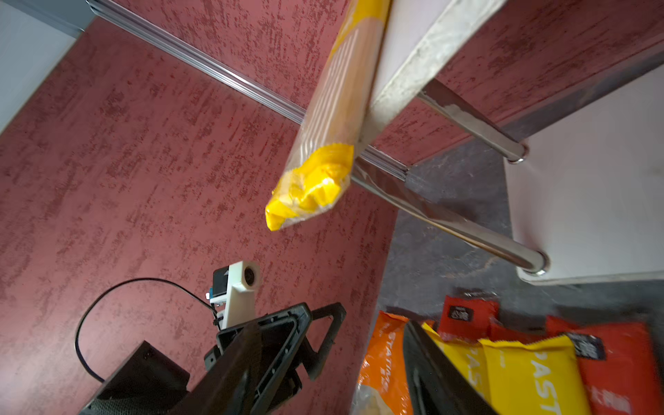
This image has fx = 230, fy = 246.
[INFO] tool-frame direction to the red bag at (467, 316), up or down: down
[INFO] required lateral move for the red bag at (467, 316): right
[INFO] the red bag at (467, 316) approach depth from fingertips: 0.19 m
